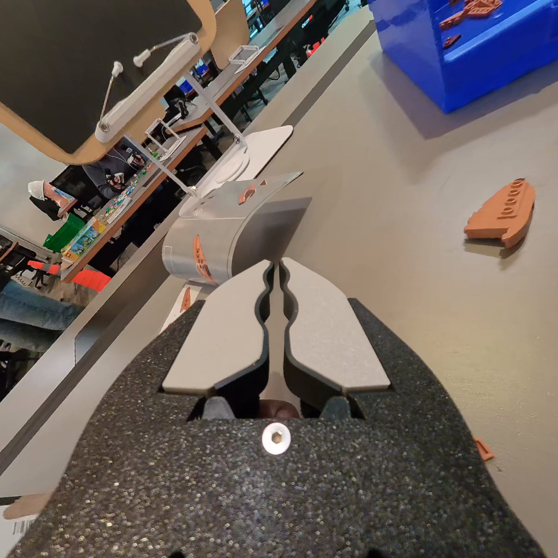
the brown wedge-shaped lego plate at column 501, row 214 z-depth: 0.137 meters
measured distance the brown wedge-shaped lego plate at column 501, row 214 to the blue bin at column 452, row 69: 0.134 meters
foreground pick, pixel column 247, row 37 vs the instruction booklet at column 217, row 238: The instruction booklet at column 217, row 238
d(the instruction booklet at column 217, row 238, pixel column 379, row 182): 0.161 meters
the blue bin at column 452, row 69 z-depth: 0.183 meters
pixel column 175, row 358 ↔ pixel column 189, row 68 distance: 0.481 meters
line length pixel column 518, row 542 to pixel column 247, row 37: 2.321 meters
